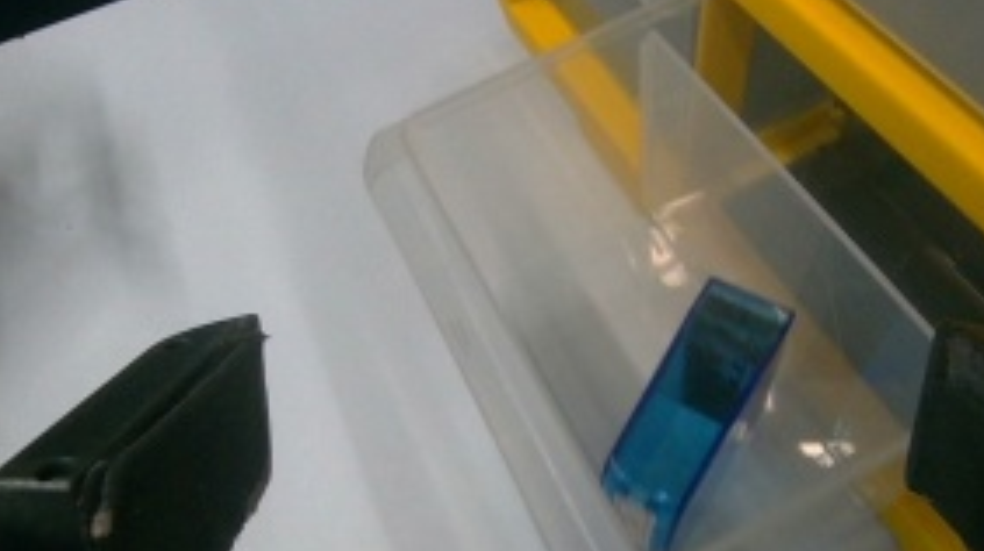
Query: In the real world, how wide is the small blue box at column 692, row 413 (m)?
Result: 0.020 metres
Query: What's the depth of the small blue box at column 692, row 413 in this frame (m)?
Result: 0.162 metres
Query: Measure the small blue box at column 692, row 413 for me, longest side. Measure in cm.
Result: 5.6 centimetres
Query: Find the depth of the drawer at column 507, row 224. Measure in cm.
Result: 28.7 centimetres
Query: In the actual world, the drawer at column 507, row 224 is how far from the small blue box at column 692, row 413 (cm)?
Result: 14.2 centimetres
